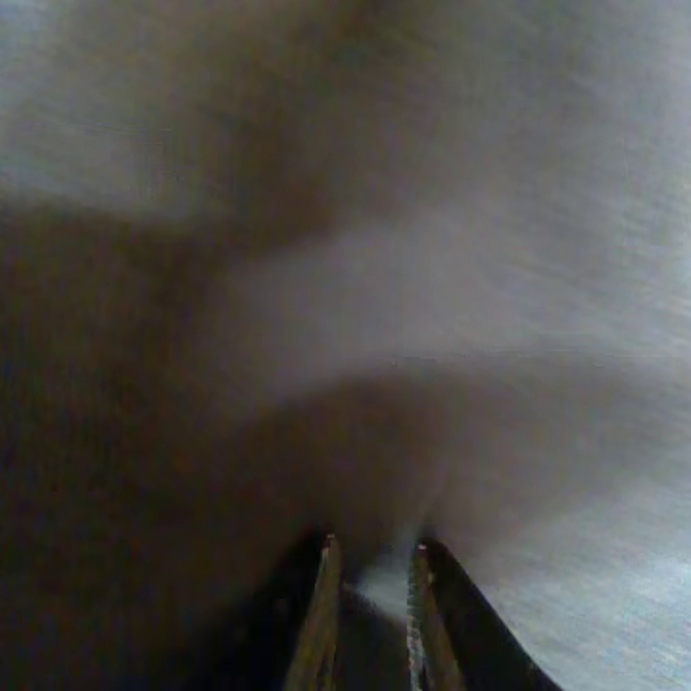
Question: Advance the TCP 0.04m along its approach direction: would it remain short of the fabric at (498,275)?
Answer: No.

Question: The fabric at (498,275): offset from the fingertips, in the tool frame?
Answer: 1.8cm to the right, 4.2cm up, 1.5cm forward.

